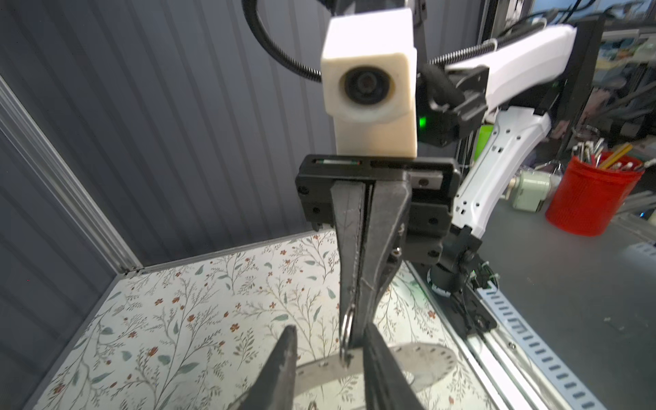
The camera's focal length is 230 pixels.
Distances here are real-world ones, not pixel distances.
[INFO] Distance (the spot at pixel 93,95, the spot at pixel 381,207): 63.8cm
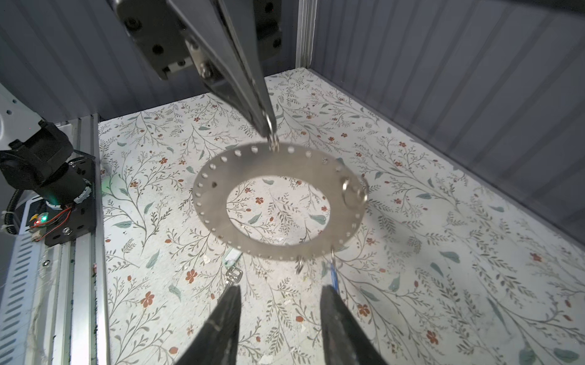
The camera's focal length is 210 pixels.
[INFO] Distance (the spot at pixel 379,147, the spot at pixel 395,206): 17.2cm
